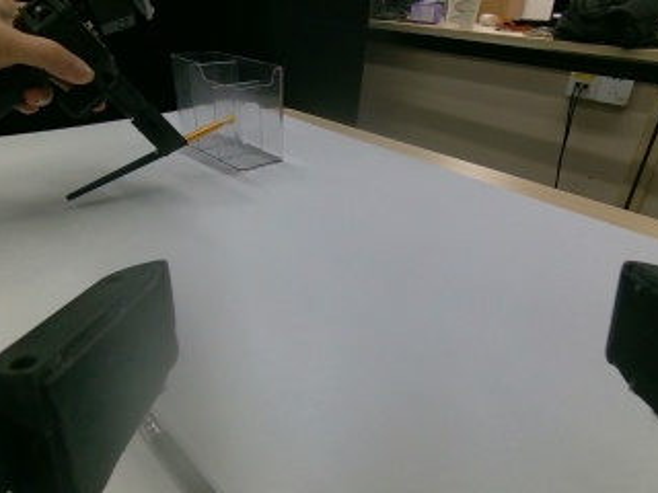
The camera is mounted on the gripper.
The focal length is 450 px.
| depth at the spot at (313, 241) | 36 cm |
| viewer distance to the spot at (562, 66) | 129 cm |
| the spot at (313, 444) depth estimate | 20 cm |
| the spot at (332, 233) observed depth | 37 cm |
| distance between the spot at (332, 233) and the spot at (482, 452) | 21 cm |
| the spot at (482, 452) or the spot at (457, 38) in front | the spot at (482, 452) |
